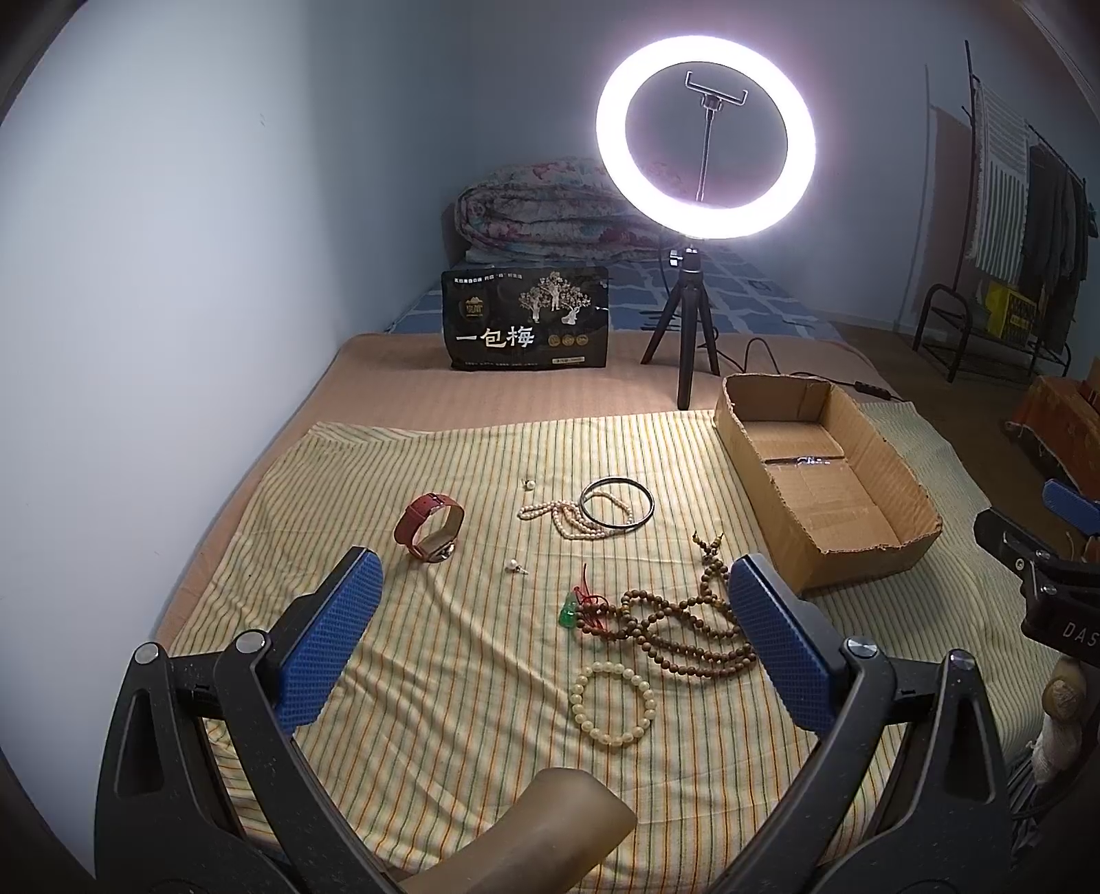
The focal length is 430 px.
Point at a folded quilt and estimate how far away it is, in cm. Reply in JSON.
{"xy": [550, 205], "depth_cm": 112.0}
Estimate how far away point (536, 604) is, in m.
0.309
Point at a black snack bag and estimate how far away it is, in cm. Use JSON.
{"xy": [525, 317], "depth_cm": 57.9}
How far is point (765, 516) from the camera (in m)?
0.337
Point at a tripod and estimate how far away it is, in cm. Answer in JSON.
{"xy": [704, 138], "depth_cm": 37.9}
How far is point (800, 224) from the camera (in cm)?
148.3
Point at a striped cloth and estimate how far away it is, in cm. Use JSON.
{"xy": [440, 688], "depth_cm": 25.2}
